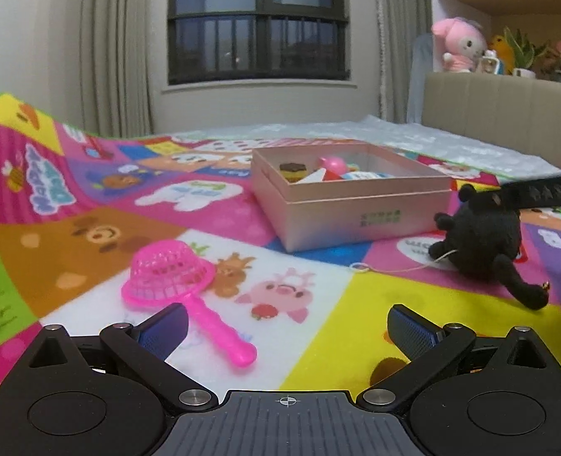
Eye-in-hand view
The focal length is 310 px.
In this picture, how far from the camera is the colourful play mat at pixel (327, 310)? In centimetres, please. 21.3 cm
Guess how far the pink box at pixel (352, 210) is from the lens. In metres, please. 0.296 m
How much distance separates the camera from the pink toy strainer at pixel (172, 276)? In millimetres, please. 227 mm
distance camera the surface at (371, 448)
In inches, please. 1.8 in
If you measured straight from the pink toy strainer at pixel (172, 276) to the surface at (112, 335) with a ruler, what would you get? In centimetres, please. 14.6 cm
